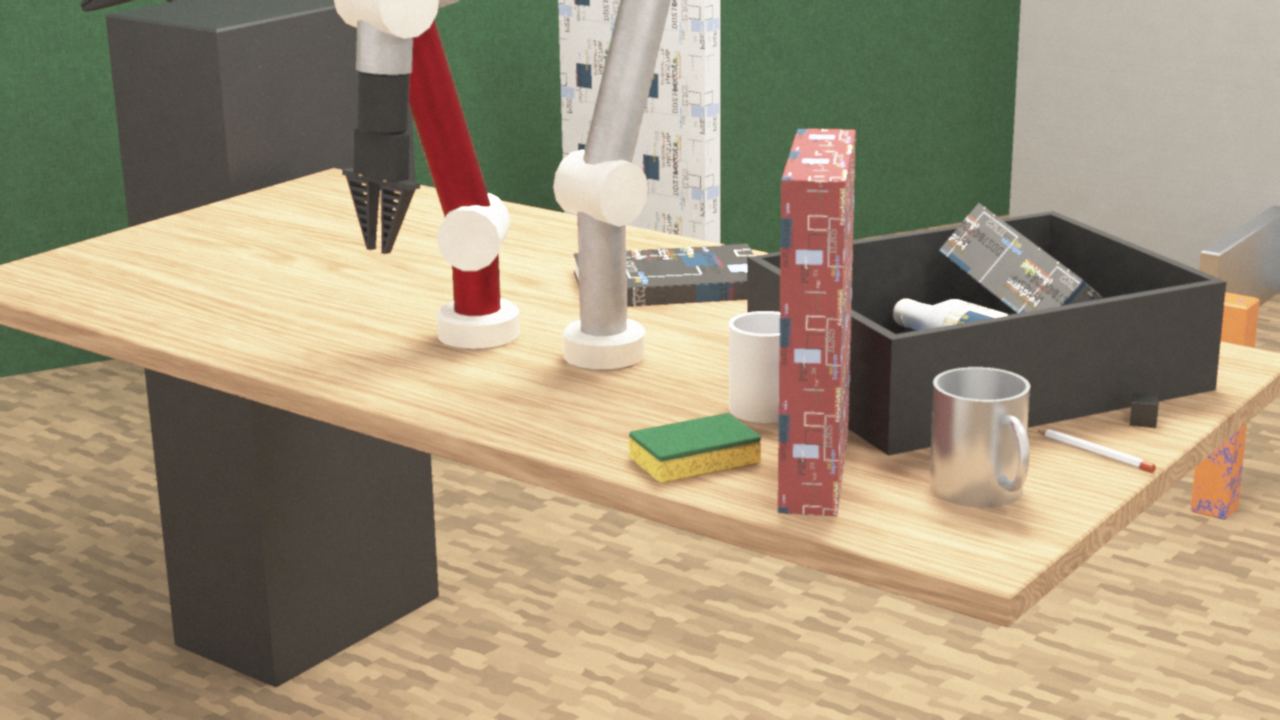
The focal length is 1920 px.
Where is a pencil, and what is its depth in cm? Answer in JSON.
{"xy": [1099, 451], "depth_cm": 185.0}
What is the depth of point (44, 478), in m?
3.99
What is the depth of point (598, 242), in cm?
206.1
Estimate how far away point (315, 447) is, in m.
3.12
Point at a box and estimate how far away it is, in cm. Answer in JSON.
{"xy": [1013, 265], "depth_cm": 205.0}
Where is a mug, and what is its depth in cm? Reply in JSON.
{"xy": [754, 367], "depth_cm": 193.0}
